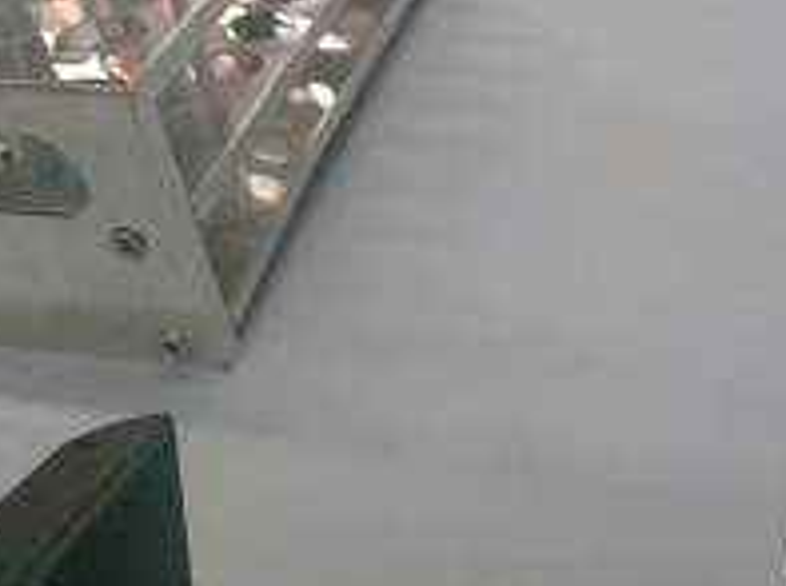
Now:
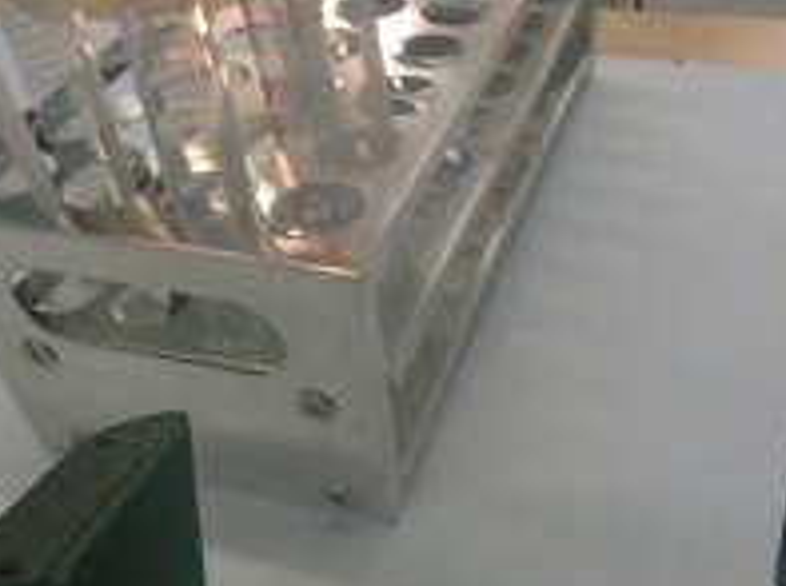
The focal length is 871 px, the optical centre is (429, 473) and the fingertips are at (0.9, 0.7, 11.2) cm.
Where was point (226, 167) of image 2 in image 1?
[13, 9]
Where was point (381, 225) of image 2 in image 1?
[159, 46]
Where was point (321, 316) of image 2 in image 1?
[108, 139]
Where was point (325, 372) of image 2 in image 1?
[126, 204]
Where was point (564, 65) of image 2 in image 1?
out of view
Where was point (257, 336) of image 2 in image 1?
[70, 180]
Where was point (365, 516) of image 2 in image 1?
[201, 364]
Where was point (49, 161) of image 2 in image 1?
out of view
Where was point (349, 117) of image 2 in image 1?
out of view
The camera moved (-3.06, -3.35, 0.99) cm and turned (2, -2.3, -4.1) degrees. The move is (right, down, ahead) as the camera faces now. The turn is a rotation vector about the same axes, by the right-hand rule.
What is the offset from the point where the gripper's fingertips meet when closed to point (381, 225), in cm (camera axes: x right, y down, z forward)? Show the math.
Same point in image 1: (159, 46)
Lens distortion: small
Corrected for the turn = (159, 46) rotated by (-2, 2.3, 4.1) degrees = (230, 71)
Disparity in y = 71 - 225 = -154 px
Pixels from centre = 71 - 473 = -402 px
Depth = (focal length * move down - pixels from centre * move ahead) / disparity = (871 * (-3.35) - (-402) * 0.99) / (-154) = (-2917.85 - (-397.98)) / (-154) = -2519.87 / (-154) = 16.4 cm
Right of the camera = (x - centre x) * depth / focal length = (381 - 429) * 16.4 / 871 = -0.9 cm
Down from the camera = (y - centre y) * depth / focal length = (225 - 473) * 16.4 / 871 = -4.7 cm
Offset = (right, down, depth) - fingertips = (-0.9, -4.7, 16.4) - (0.9, 0.7, 11.2) = (-1.8, -5.4, 5.2) cm
If I closed now, would that point be between the fingertips? no
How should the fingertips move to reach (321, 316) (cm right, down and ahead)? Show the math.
Same point in image 1: (108, 139)
Lens distortion: small
Corrected for the turn = (108, 139) rotated by (-2, 2.3, 4.1) degrees = (174, 157)
Disparity in y = 157 - 316 = -159 px
Pixels from centre = 157 - 473 = -316 px
Depth = (focal length * move down - pixels from centre * move ahead) / disparity = (871 * (-3.35) - (-316) * 0.99) / (-159) = (-2917.85 - (-312.84)) / (-159) = -2605.01 / (-159) = 16.4 cm
Right of the camera = (x - centre x) * depth / focal length = (321 - 429) * 16.4 / 871 = -2.0 cm
Down from the camera = (y - centre y) * depth / focal length = (316 - 473) * 16.4 / 871 = -3.0 cm
Offset = (right, down, depth) - fingertips = (-2.0, -3.0, 16.4) - (0.9, 0.7, 11.2) = (-2.9, -3.7, 5.2) cm
If I closed now, would that point be between the fingertips? no
